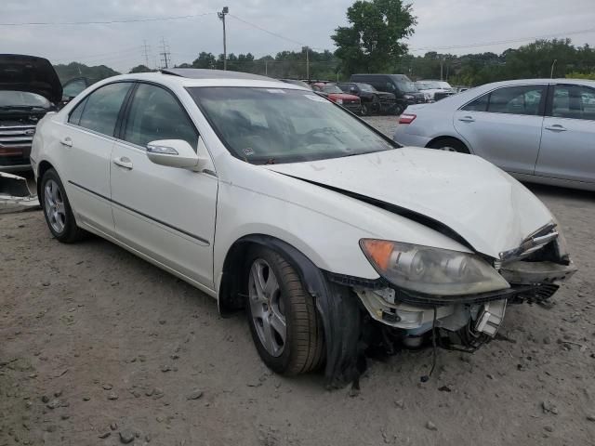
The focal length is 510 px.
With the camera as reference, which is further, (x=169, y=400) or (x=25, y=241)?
(x=25, y=241)

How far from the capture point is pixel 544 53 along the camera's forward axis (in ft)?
204

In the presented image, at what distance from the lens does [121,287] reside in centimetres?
380

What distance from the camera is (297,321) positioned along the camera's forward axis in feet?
8.02

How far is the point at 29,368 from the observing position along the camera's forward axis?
9.12ft

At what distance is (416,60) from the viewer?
79062 millimetres

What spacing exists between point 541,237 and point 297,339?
1424mm

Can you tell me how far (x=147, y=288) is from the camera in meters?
3.78

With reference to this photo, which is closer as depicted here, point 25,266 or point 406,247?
point 406,247

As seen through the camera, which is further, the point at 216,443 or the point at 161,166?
the point at 161,166

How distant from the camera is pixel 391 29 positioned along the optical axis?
1901 inches

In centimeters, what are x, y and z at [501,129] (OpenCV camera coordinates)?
(263, -120, 655)

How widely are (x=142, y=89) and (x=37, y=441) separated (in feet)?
8.00

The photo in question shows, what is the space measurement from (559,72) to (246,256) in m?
65.7

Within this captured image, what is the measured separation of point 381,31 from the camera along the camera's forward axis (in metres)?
47.9

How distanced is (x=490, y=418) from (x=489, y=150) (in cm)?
492

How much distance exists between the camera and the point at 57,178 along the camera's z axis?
4512 mm

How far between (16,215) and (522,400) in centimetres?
547

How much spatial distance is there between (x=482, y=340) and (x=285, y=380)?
101 centimetres

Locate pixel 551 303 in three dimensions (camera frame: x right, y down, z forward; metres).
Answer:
(1.76, 0.56, 3.51)

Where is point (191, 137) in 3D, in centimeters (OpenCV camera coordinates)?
(-66, -54, 317)

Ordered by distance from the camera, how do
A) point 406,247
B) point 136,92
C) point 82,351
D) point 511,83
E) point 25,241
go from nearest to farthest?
point 406,247 → point 82,351 → point 136,92 → point 25,241 → point 511,83

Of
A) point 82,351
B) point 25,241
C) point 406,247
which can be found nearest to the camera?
point 406,247
